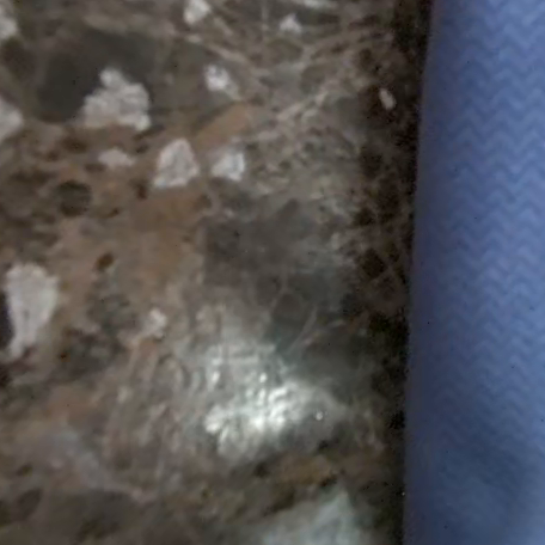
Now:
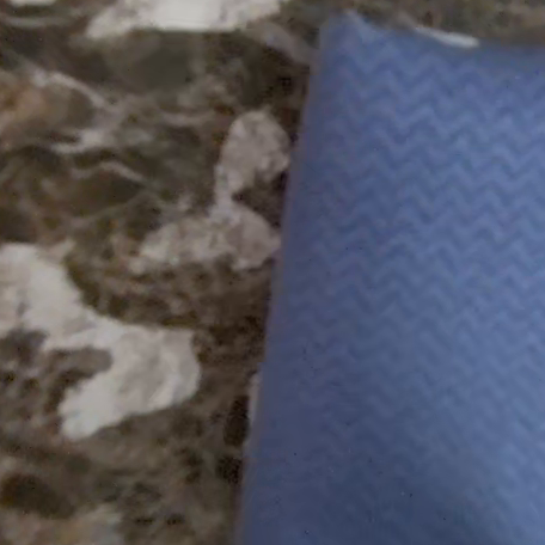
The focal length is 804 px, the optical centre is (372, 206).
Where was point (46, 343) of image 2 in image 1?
out of view
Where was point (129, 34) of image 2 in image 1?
out of view
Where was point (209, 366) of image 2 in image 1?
out of view
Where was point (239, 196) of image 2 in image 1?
out of view
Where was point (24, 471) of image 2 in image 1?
out of view
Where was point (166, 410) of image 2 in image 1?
out of view
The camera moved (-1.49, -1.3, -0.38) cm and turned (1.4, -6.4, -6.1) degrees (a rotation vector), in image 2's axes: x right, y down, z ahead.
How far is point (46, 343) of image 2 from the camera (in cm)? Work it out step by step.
Same point in image 1: out of view, so can't triangulate
Estimated depth ≈ 8.0 cm
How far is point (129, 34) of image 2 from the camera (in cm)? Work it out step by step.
Same point in image 1: out of view, so can't triangulate
Estimated depth ≈ 7.7 cm
